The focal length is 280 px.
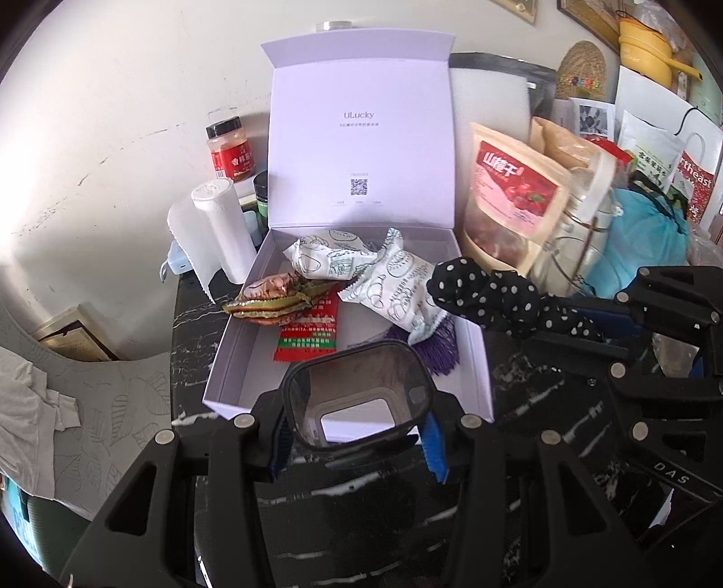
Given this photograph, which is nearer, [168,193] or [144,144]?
[144,144]

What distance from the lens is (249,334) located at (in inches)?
10.85

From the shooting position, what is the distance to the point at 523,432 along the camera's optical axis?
20.8 cm

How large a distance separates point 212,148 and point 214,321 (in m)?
0.286

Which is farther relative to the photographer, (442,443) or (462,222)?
(462,222)

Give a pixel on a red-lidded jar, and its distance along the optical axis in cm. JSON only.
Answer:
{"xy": [228, 149], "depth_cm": 37.5}

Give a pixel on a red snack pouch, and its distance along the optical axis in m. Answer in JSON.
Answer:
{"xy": [511, 204], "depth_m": 0.243}

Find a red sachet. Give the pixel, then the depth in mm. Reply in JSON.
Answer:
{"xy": [312, 337], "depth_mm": 261}

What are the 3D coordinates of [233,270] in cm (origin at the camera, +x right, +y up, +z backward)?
(-16.1, 2.8, -33.4)

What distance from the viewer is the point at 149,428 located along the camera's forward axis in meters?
0.460

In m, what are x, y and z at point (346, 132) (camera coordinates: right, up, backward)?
(-0.013, 0.189, -0.292)

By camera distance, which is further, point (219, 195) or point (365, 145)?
point (365, 145)

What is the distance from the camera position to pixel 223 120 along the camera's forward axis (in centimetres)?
38.0

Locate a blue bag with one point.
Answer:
(646,240)

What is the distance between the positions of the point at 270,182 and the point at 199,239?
11.2 centimetres

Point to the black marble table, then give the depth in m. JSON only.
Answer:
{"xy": [520, 389], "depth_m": 0.239}

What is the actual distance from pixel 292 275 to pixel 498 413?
24.1cm

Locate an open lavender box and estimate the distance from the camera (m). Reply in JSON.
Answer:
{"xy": [246, 362], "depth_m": 0.266}

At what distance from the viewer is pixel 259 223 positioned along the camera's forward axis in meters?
0.433

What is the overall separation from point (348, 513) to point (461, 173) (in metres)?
0.375

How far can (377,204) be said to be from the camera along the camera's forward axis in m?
0.314

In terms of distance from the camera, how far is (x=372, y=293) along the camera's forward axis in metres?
0.261

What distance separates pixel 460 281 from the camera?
0.388ft
